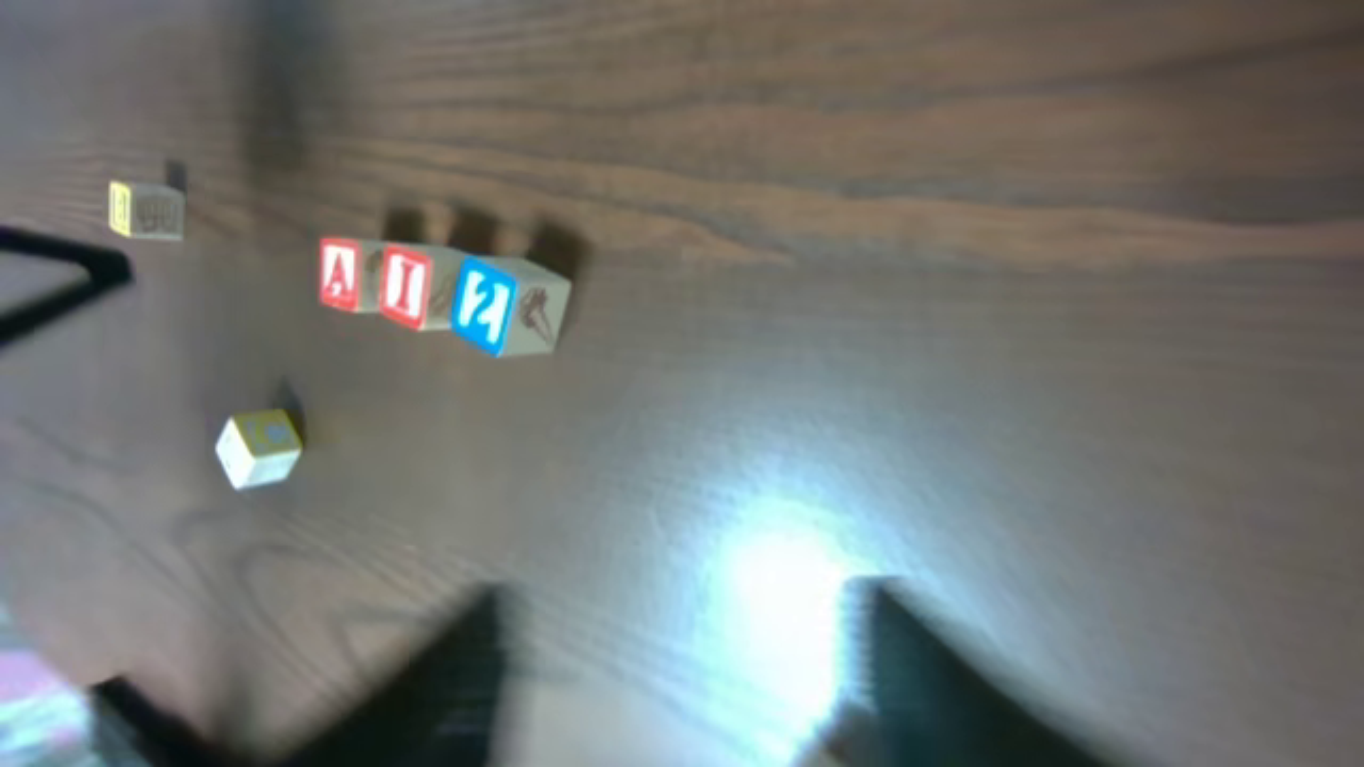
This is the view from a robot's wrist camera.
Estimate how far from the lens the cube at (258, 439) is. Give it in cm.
About 37.9 centimetres
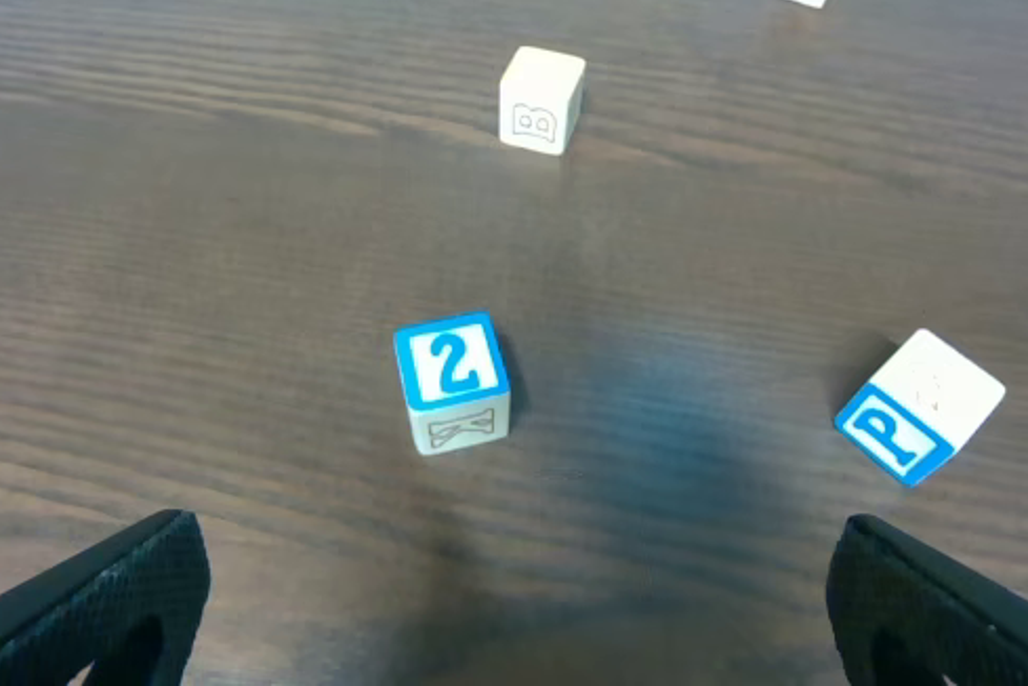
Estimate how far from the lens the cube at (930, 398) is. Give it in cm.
About 20.0 centimetres
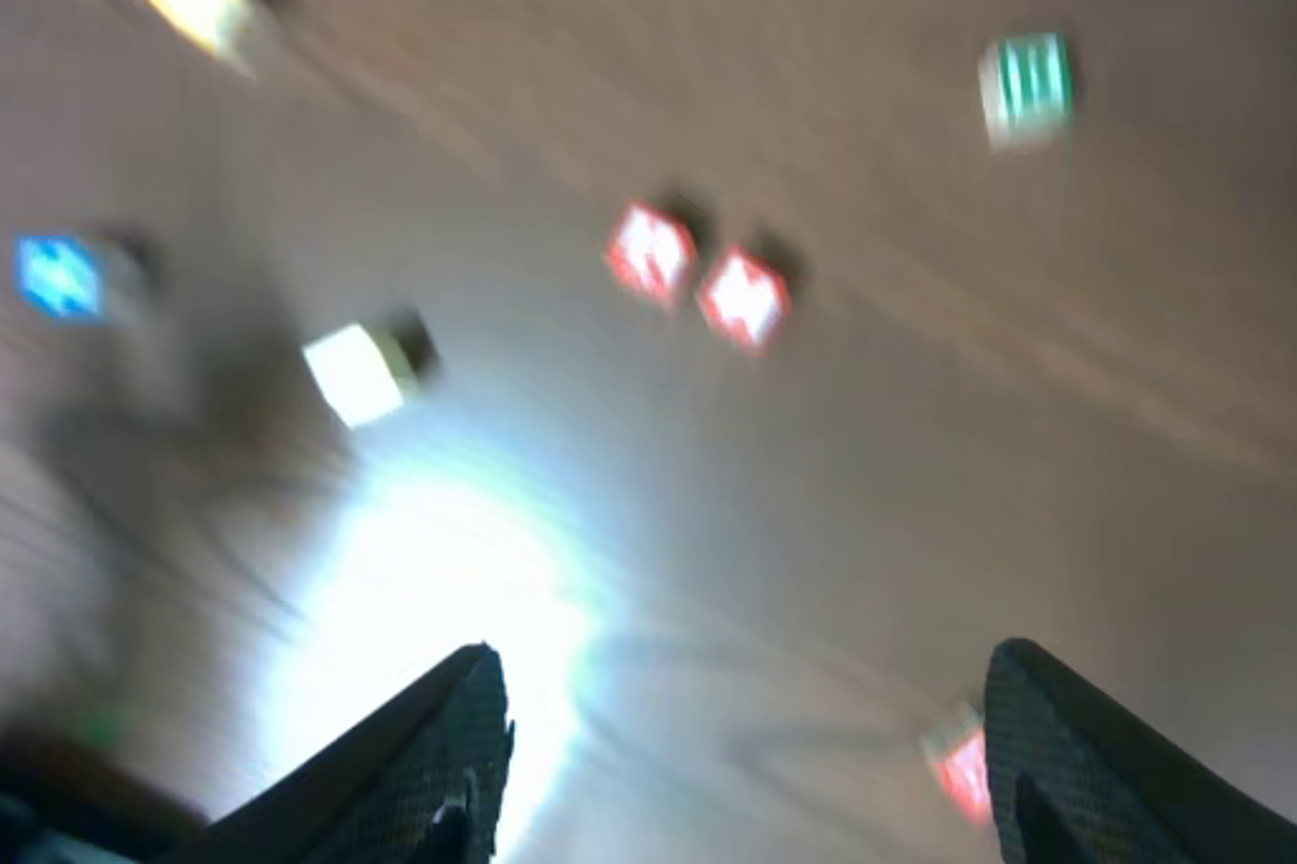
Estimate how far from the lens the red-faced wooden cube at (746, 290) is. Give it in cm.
About 37.4 centimetres
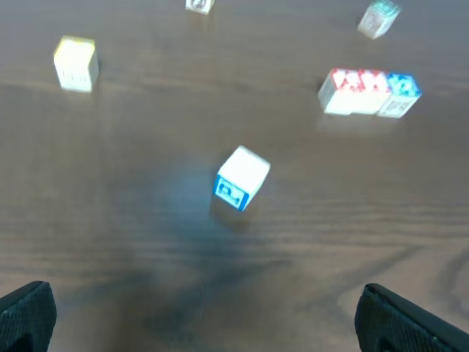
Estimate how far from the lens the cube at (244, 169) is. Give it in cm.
About 25.1 centimetres
